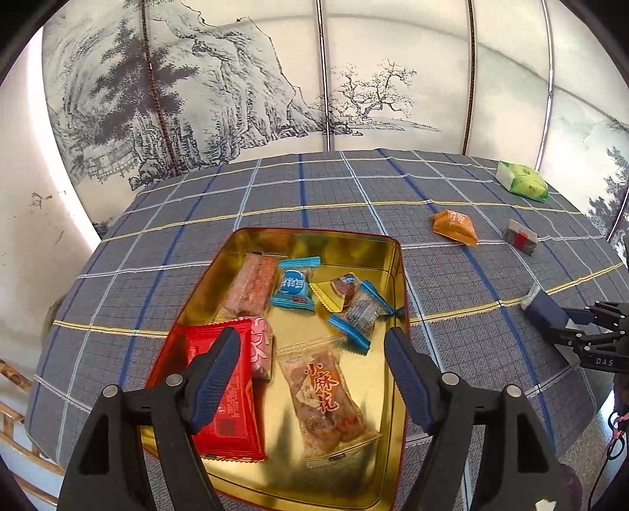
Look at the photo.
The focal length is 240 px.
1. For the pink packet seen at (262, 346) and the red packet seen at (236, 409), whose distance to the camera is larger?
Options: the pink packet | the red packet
the pink packet
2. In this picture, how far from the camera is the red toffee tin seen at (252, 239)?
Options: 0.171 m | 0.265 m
0.265 m
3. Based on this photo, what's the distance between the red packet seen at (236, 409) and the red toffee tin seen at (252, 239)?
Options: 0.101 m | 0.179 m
0.179 m
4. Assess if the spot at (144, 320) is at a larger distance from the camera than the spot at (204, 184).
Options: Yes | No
No
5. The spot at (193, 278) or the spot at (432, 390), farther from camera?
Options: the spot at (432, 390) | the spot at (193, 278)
the spot at (193, 278)
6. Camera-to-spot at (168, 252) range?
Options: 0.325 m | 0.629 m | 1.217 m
0.325 m
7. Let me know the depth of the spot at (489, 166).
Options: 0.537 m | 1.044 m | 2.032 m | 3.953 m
0.537 m
